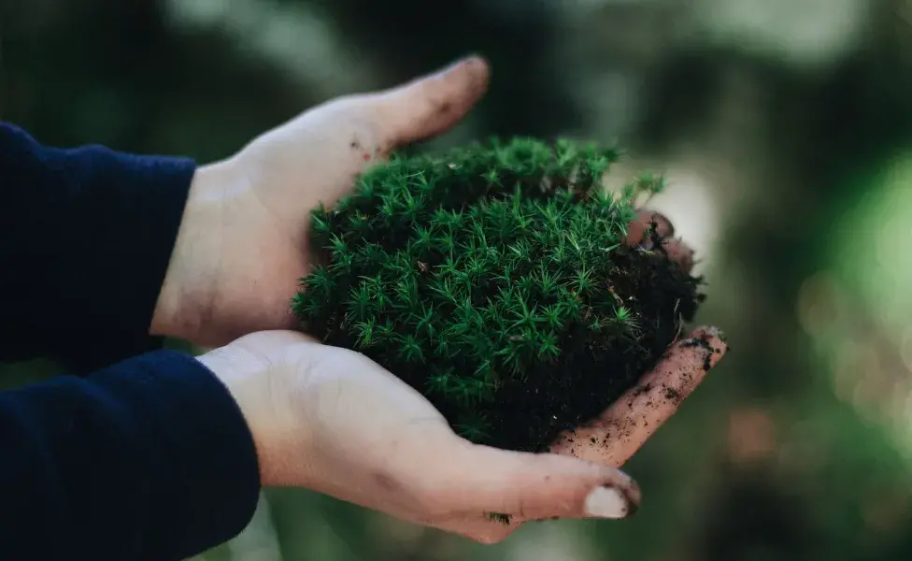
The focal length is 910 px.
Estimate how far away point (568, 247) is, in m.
0.294
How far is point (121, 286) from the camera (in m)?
0.331
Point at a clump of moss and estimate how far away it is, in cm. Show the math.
Position in the image: (497, 284)
Endpoints: (312, 251), (691, 318)
Size in the image = sqrt((691 - 312)^2 + (318 - 251)^2) = 385 px
Physical size: about 12.5 cm
Depth = focal length * physical size / size in the image = 910 * 12.5 / 385 = 29.5 cm
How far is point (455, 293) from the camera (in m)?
0.291
